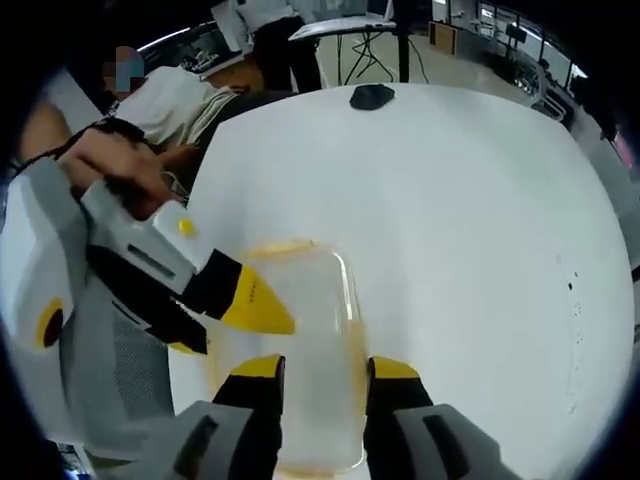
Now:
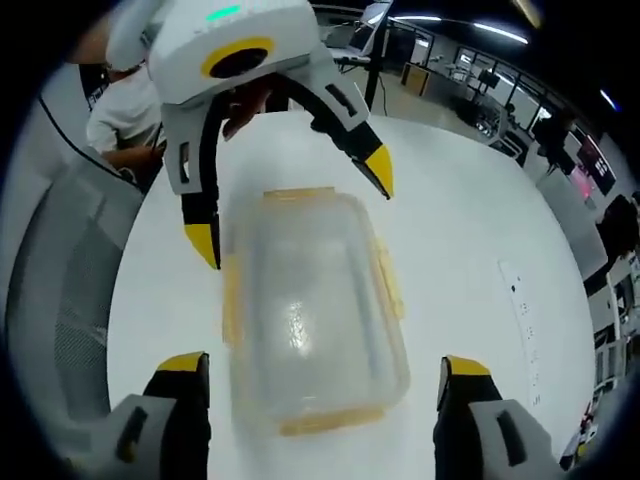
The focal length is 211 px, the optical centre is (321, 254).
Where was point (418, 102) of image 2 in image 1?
[452, 61]
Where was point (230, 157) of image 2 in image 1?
[266, 152]
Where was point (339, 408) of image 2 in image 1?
hidden
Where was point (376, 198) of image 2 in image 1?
[431, 186]
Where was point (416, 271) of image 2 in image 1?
[475, 272]
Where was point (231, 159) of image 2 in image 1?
[268, 154]
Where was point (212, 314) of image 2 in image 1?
hidden
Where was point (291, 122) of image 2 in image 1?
[326, 103]
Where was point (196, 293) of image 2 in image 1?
hidden
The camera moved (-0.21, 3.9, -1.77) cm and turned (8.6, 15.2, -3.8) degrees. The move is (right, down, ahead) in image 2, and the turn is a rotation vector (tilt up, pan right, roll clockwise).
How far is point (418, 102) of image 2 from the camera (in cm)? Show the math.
Same point in image 1: (452, 61)
Lens distortion: too large to triangulate
Estimated depth ≈ 250.3 cm
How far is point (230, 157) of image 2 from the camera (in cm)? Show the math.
Same point in image 1: (266, 152)
Lens distortion: too large to triangulate
Estimated depth ≈ 31.6 cm
